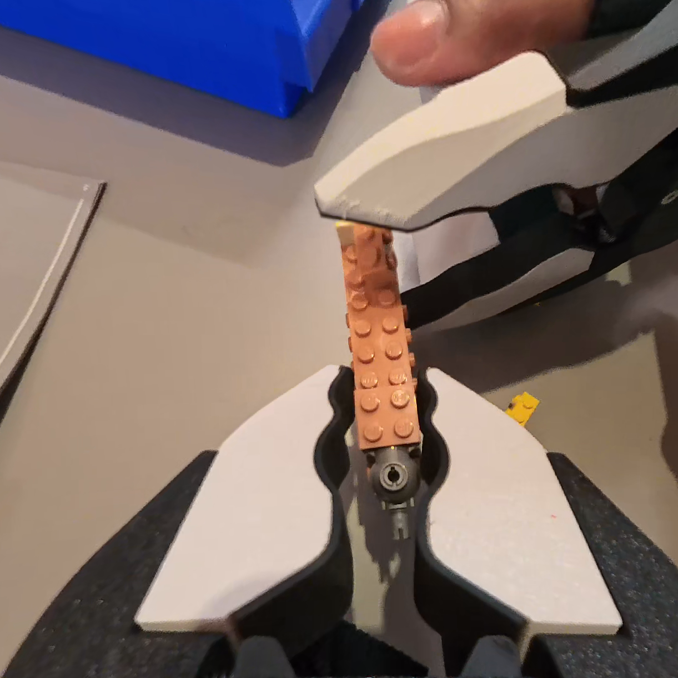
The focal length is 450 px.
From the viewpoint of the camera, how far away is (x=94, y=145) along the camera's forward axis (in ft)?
0.873

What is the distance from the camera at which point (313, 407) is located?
0.106 m

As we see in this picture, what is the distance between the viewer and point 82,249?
24.0 cm

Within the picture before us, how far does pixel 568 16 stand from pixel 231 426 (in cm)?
17.3

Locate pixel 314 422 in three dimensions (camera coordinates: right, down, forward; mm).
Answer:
(-5, 20, 100)

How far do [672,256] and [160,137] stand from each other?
276 millimetres

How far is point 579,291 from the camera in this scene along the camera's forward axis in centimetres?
22.1

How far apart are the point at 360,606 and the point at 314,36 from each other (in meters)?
0.248

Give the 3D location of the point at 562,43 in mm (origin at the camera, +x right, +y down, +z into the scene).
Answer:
(52, -66, 111)

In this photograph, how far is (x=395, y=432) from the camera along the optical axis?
117 millimetres

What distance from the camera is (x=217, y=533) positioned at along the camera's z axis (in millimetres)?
72

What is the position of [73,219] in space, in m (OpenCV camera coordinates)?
(-0.126, -0.052, 0.243)

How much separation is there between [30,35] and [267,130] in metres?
0.142

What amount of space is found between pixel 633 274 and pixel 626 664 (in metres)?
0.223

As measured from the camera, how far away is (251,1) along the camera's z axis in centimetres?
21.4

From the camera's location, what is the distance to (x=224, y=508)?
0.077 metres

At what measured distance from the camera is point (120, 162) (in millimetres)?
261
